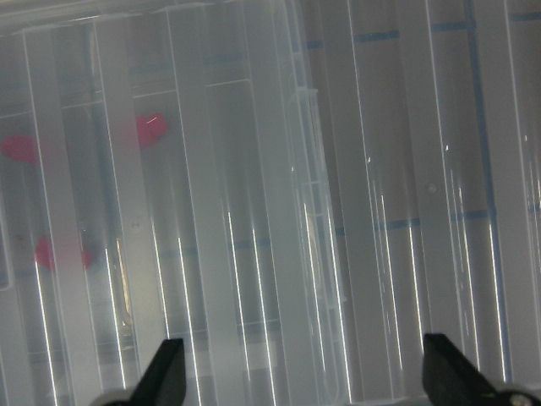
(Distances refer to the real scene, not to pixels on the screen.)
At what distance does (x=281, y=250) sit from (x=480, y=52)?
1.166ft

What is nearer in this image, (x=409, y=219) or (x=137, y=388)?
(x=137, y=388)

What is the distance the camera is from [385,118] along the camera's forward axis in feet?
1.641

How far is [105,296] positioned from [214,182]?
0.205 meters

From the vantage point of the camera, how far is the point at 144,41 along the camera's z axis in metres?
0.492

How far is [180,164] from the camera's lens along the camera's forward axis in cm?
50.0

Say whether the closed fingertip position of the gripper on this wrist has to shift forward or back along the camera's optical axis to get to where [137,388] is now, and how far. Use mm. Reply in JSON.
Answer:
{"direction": "back", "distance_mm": 49}

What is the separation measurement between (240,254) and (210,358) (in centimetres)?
14.1

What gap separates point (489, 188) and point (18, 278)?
61.9 centimetres

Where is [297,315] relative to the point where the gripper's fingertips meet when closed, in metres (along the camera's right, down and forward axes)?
(0.020, 0.086, 0.346)

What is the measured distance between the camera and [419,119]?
500 mm

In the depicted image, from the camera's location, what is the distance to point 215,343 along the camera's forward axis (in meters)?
0.508

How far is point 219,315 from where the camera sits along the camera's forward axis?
507 millimetres

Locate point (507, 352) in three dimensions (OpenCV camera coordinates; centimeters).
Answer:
(30.8, 19.5, 51.2)

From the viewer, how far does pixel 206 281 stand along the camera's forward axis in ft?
1.660

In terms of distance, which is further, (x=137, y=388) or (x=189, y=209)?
(x=189, y=209)

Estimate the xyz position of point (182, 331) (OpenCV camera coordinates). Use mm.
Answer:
(-117, 166, 509)

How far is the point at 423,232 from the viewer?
506 mm

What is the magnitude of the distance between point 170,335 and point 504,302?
0.436m

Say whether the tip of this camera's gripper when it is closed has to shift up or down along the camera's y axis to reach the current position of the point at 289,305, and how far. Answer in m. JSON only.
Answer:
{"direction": "down", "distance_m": 0.074}

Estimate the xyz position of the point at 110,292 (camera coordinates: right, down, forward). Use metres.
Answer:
(-0.210, 0.115, 0.509)

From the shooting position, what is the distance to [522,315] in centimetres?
51.0

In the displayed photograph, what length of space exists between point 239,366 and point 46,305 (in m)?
0.263

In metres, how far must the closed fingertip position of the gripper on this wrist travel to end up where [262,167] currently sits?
0.355
